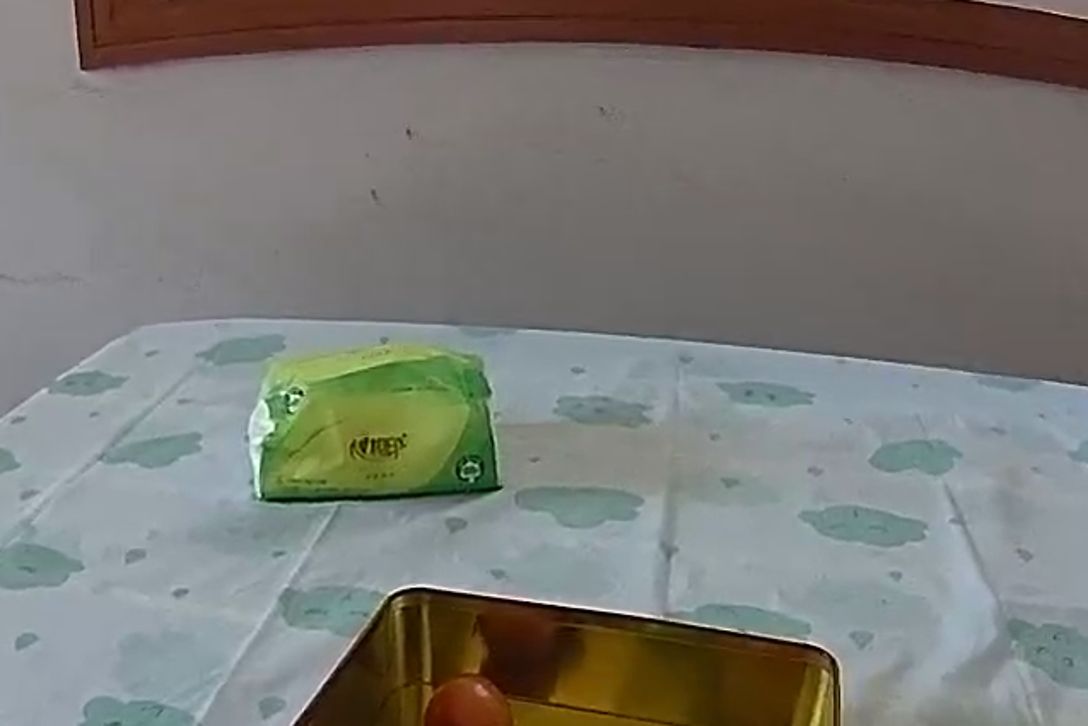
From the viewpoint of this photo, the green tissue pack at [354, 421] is 57.1 cm away.
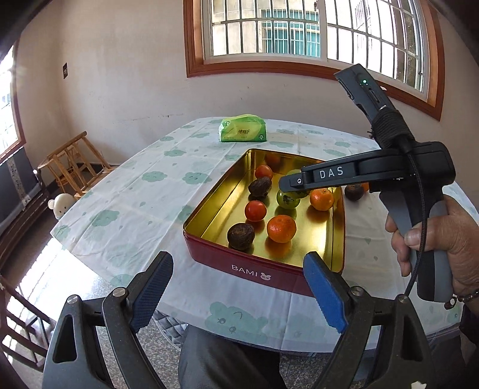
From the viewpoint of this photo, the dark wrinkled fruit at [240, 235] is 21.9 cm away.
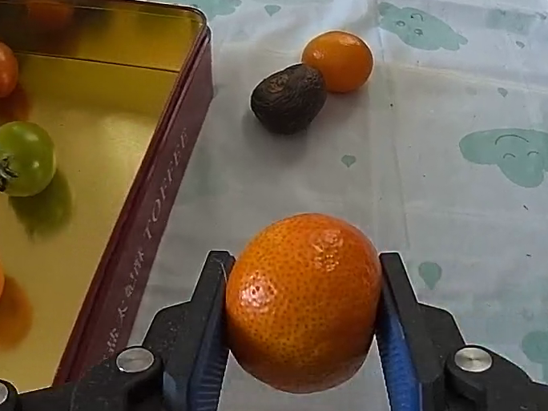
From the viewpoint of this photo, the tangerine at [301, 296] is 9.0 cm away.
